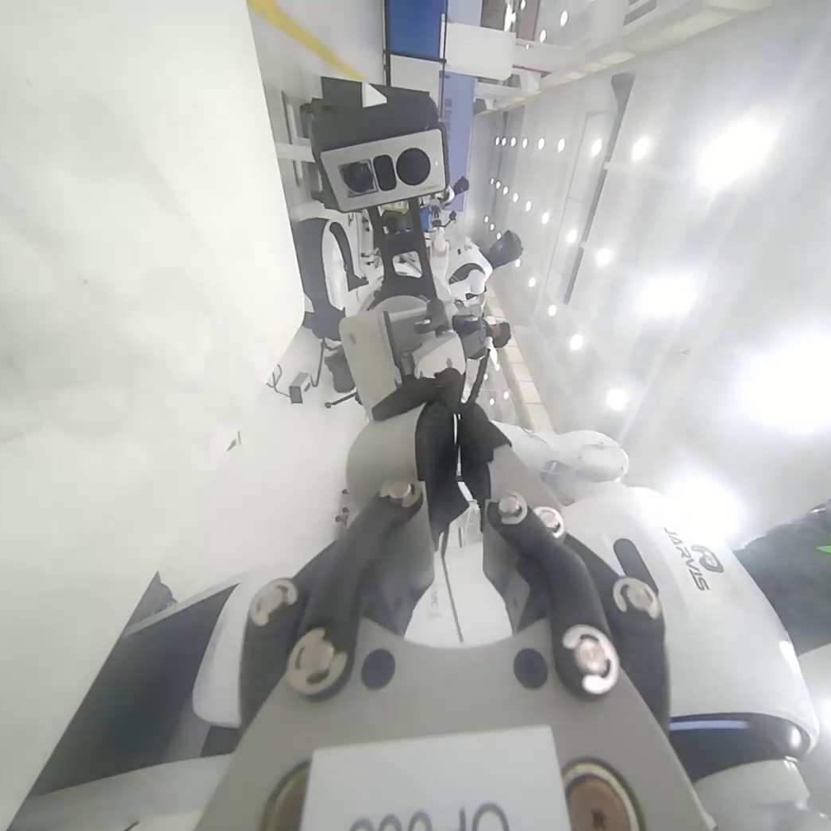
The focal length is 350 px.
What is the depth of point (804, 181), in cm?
345.6
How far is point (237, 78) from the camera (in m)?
0.448
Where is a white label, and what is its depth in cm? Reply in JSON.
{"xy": [495, 784], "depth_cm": 5.0}
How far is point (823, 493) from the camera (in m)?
3.447
